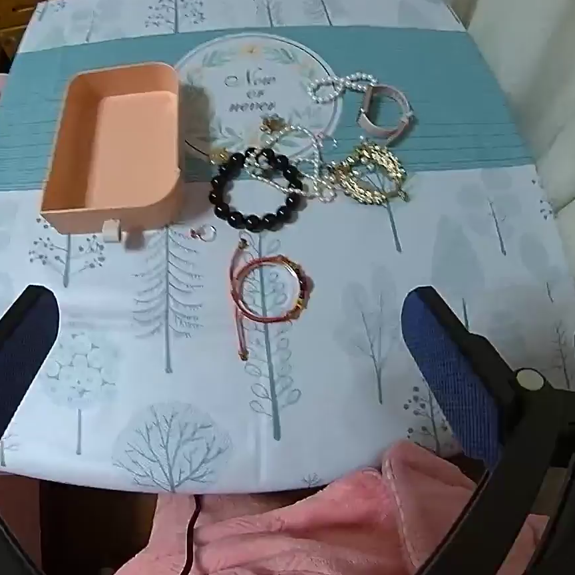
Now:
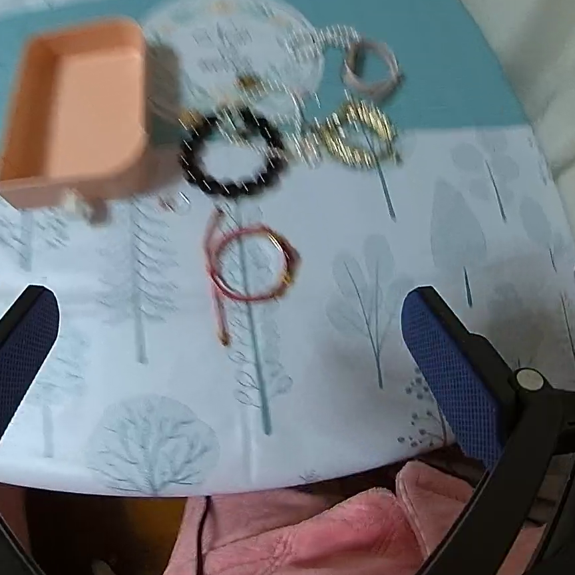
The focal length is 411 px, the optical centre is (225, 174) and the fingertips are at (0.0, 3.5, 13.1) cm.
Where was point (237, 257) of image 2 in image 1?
[257, 283]
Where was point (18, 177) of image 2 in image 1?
[62, 205]
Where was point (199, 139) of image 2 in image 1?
[226, 175]
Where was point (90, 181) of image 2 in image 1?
[128, 211]
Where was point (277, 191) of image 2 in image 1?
[294, 224]
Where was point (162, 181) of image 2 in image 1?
[193, 213]
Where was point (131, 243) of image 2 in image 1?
[163, 267]
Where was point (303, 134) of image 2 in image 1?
[320, 173]
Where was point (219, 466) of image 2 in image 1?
[232, 466]
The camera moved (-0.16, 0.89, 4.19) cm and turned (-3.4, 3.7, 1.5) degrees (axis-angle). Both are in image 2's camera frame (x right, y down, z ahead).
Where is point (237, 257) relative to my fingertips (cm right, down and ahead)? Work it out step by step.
In image 1: (257, 283)
Lens distortion: small
Without the rotation = (257, 283) rotated by (3.4, -3.7, -1.5) degrees = (233, 256)
Disparity in x = 233 − 237 = -4 px, too small to triangulate
Depth ≈ 31.4 cm
Right of the camera = (x − centre x) × depth / focal length = (237 − 225) × 31.4 / 411 = 0.9 cm
Down from the camera = (y − centre y) × depth / focal length = (257 − 174) × 31.4 / 411 = 6.3 cm
Offset = (right, down, depth) − fingertips = (0.9, 6.3, 31.4) − (0.0, 3.5, 13.1) = (0.9, 2.8, 18.3) cm
Between the fingers? no
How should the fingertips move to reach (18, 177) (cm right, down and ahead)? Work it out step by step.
In image 1: (62, 205)
Lens distortion: too large to triangulate
Depth ≈ 32.7 cm
Right of the camera ≈ -18.1 cm
Down from the camera ≈ 0.2 cm
Offset = (right, down, depth) − fingertips = (-18.1, 0.2, 32.7) − (0.0, 3.5, 13.1) = (-18.1, -3.3, 19.6) cm
Between the fingers? no
